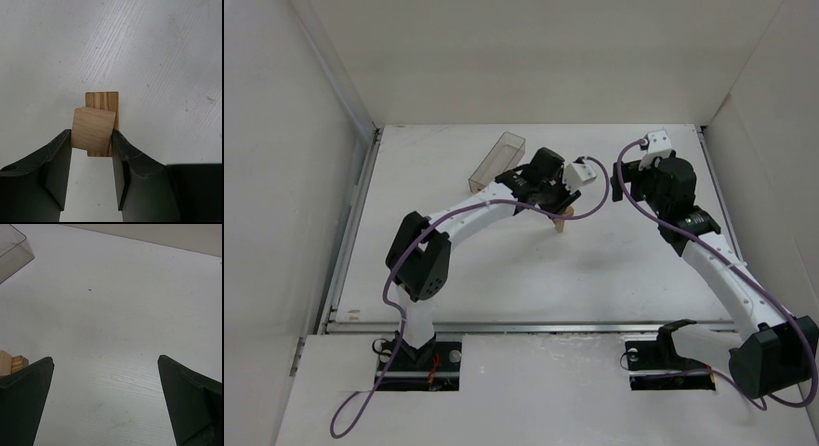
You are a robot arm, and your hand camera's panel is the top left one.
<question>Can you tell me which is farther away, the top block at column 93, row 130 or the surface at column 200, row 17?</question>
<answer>the surface at column 200, row 17</answer>
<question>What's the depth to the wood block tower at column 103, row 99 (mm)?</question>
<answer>160 mm</answer>
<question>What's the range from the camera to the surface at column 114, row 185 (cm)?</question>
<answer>27.7 cm</answer>
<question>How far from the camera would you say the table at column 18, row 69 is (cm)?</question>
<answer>26.3 cm</answer>
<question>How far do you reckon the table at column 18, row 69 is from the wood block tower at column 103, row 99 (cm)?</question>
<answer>17.6 cm</answer>
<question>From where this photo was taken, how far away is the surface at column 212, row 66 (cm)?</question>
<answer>25.3 cm</answer>
